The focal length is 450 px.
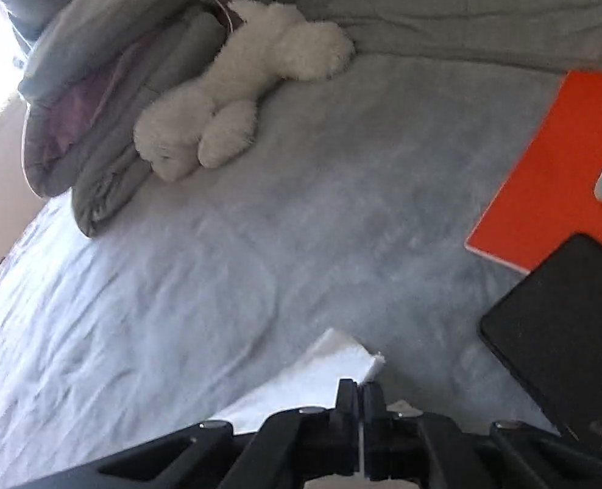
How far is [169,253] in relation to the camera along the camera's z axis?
47.5cm

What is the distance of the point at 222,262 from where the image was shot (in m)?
0.39

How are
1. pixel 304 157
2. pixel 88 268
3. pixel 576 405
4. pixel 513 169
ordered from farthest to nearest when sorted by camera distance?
1. pixel 88 268
2. pixel 304 157
3. pixel 513 169
4. pixel 576 405

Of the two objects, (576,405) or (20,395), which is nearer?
(576,405)

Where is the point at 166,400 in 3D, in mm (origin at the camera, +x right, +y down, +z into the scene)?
(-105, 116, 321)

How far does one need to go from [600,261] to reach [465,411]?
0.09 metres

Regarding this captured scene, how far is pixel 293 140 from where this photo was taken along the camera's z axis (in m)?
0.46

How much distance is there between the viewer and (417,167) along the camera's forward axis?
0.31 meters

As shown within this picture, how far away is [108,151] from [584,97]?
0.69m

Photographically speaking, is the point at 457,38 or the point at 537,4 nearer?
the point at 537,4

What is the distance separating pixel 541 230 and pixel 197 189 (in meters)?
0.42

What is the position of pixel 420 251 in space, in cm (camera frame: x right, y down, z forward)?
(7.0, 0.4, 26.1)

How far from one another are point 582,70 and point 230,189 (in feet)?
1.17

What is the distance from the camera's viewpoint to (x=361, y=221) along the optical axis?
1.025 ft

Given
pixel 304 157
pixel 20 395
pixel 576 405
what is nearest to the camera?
pixel 576 405

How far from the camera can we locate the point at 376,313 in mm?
250

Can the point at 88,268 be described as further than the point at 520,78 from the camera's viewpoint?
Yes

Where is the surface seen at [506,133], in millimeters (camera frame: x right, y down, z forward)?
(136, -78, 276)

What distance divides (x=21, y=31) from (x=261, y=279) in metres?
0.72

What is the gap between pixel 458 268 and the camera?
236 mm

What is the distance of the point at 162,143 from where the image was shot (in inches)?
22.19

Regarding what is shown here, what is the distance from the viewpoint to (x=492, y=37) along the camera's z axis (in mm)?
318

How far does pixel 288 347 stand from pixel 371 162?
161 mm
